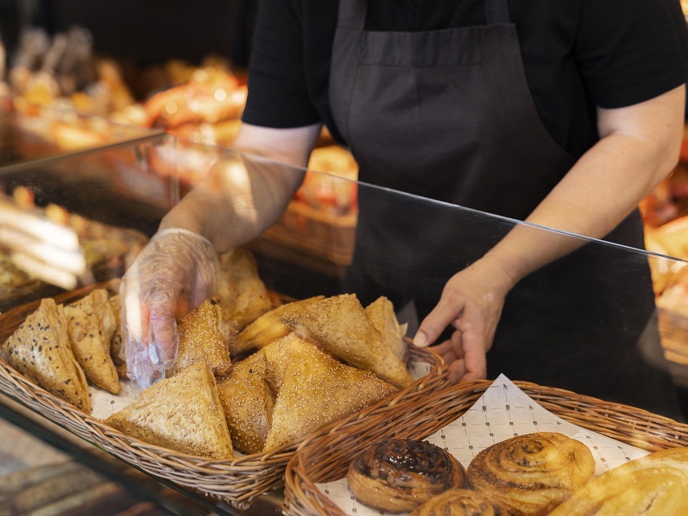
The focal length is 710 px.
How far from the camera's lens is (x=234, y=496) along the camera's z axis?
0.71 metres

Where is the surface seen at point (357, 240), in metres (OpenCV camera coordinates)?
(0.02, -0.02, 1.02)

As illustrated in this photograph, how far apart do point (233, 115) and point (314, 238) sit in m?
2.02

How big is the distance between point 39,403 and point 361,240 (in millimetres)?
465

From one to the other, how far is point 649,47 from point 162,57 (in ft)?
9.62

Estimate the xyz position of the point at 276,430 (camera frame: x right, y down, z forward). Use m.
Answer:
(-0.07, 0.18, 0.76)

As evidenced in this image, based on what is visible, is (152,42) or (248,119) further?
(152,42)

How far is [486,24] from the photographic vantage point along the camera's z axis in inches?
47.8

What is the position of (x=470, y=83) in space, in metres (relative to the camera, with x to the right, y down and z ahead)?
(0.22, -0.31, 1.25)

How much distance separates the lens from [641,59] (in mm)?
1147

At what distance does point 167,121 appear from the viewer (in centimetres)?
288

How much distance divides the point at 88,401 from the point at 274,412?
251 millimetres

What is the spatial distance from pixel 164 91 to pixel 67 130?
61.2 inches

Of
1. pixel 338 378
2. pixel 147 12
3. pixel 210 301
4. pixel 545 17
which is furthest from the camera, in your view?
pixel 147 12

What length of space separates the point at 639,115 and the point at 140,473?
0.96 m

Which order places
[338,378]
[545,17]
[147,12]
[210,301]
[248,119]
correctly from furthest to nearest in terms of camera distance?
[147,12]
[248,119]
[545,17]
[210,301]
[338,378]

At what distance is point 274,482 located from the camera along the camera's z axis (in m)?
0.72

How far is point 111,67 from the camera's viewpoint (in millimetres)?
3352

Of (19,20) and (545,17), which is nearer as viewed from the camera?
(545,17)

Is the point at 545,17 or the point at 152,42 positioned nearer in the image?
the point at 545,17

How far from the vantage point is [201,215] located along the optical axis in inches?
43.1

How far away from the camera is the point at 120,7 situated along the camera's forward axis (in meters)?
3.60

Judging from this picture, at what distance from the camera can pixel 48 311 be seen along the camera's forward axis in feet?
3.12
